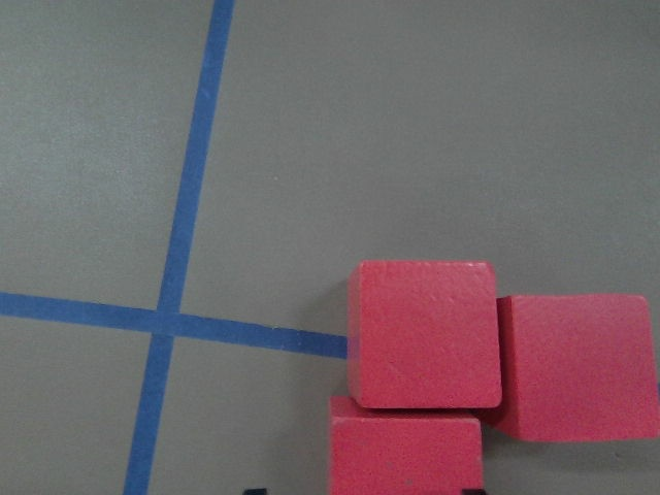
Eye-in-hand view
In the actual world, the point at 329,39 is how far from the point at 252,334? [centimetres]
14.8 cm.
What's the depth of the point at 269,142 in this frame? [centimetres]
22.8 cm.
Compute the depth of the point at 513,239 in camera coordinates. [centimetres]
22.5 cm.
